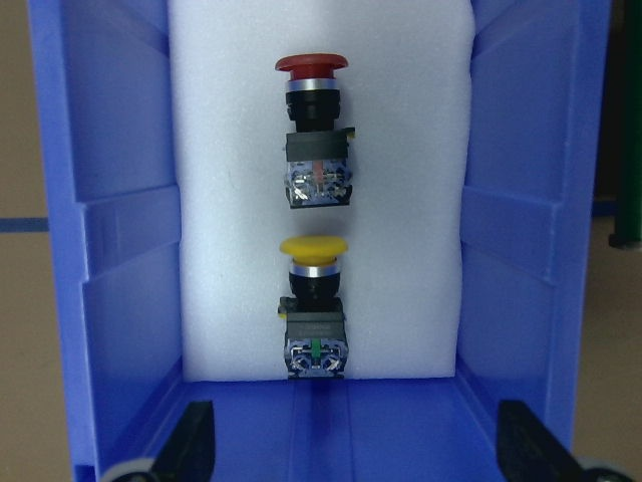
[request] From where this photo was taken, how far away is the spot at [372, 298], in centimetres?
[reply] 29
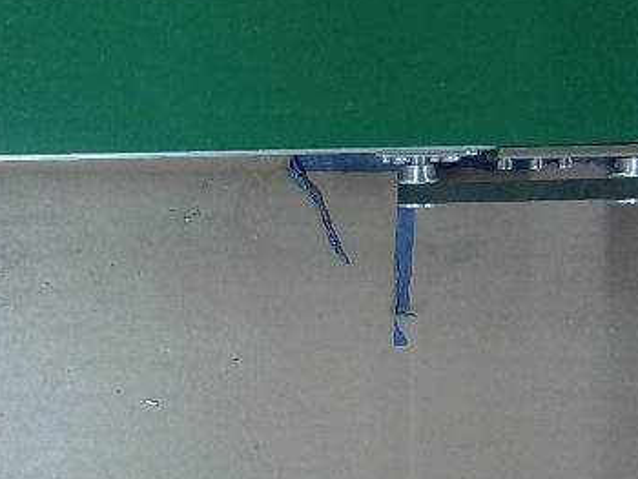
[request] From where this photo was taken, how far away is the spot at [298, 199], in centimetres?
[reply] 46
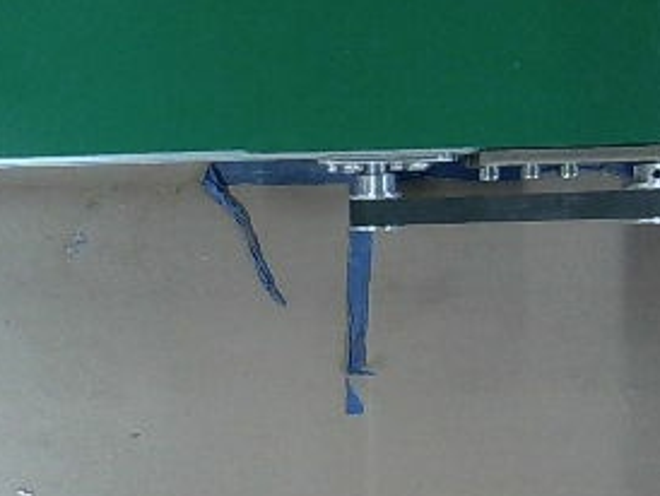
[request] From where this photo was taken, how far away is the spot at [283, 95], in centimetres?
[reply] 39
